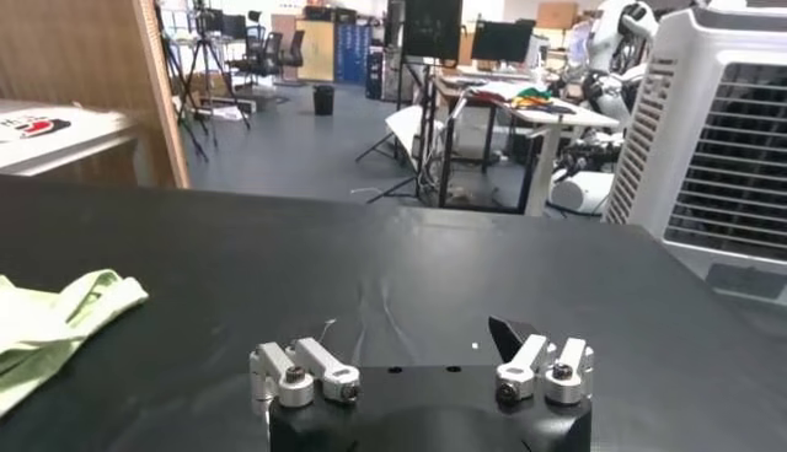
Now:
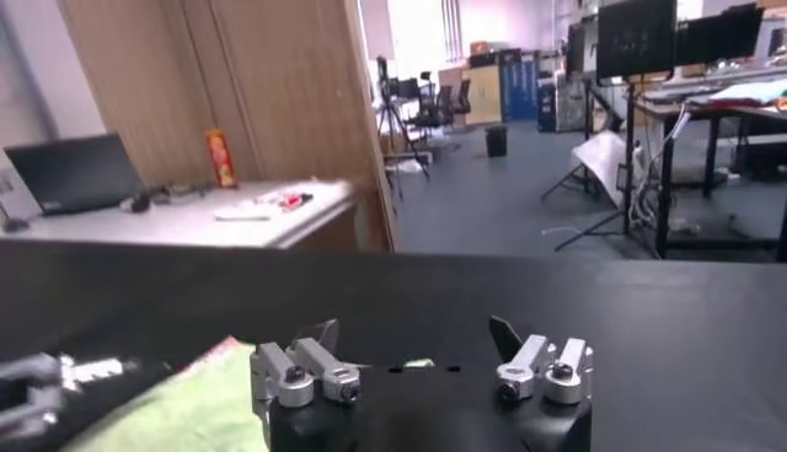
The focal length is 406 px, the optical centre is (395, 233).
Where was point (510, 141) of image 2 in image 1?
[336, 102]
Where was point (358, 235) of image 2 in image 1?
[138, 172]
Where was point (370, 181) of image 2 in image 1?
[151, 117]
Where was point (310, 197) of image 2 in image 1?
[66, 124]
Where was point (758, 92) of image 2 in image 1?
[503, 90]
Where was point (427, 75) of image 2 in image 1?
[256, 16]
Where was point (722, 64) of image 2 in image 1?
[503, 64]
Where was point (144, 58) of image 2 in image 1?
out of view
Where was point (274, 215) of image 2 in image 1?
[12, 139]
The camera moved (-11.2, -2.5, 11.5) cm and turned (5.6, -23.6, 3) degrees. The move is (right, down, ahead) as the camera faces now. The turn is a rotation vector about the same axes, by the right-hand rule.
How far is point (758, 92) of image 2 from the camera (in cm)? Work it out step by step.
Match in image 1: (503, 90)
Lens distortion: small
Corrected for the turn = (503, 90) rotated by (-5.6, 23.6, -3) degrees = (701, 96)
Shift in x = 701 − 758 = -57 px
Pixels from centre = 701 − 395 = 306 px
Depth = (focal length × move right − pixels from centre × move ahead) ÷ shift = (406 × (-11.2) − 306 × 11.5) ÷ (-57) = (-4547.2 − 3519) ÷ (-57) = -8066.2 ÷ (-57) = 141.5 cm
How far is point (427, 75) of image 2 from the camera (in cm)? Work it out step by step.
Match in image 1: (256, 16)
Lens distortion: small
Corrected for the turn = (256, 16) rotated by (-5.6, 23.6, -3) degrees = (422, 77)
Shift in x = 422 − 427 = -5 px, too small to triangulate
Estimated depth ≈ 659.8 cm
